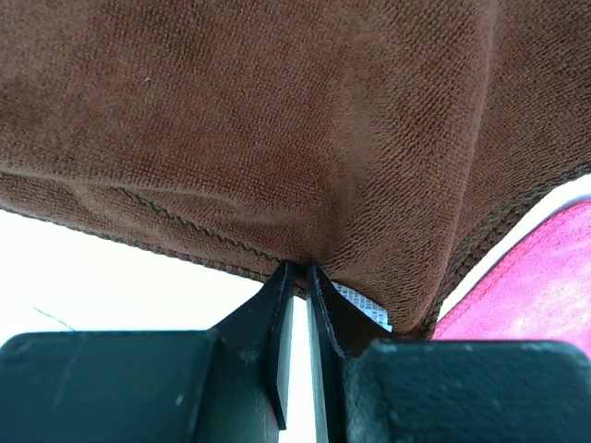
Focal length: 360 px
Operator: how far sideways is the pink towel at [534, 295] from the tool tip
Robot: 0.11 meters to the right.
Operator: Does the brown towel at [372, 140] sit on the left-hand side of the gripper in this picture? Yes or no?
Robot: No.
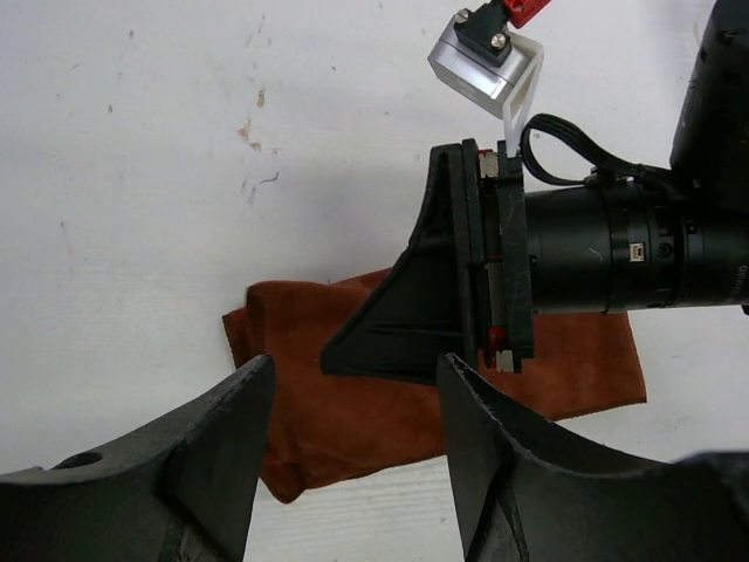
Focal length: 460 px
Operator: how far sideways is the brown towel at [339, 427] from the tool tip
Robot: 0.02 meters to the left.
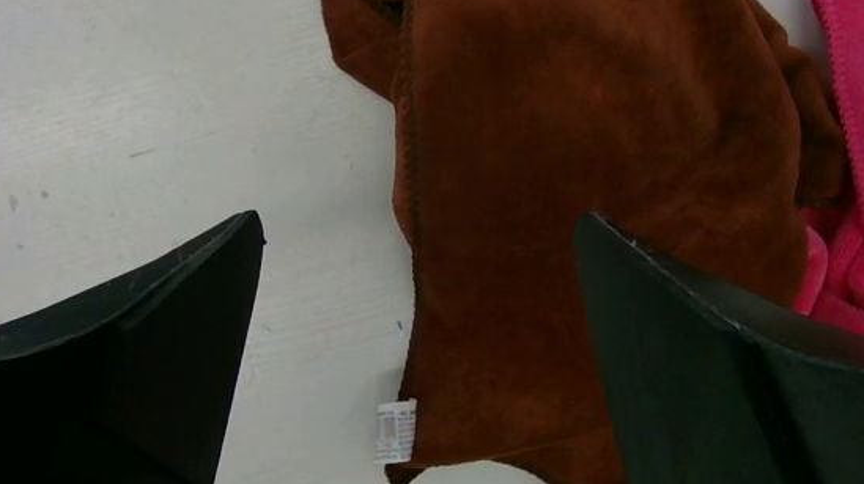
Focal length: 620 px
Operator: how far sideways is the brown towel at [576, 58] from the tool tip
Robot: 0.06 meters to the right.
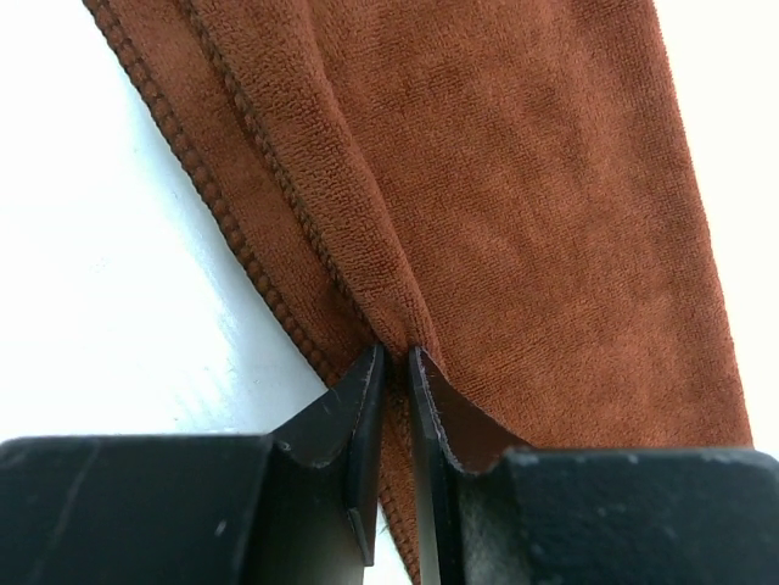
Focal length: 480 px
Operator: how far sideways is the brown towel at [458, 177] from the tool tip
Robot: 0.02 meters to the right.
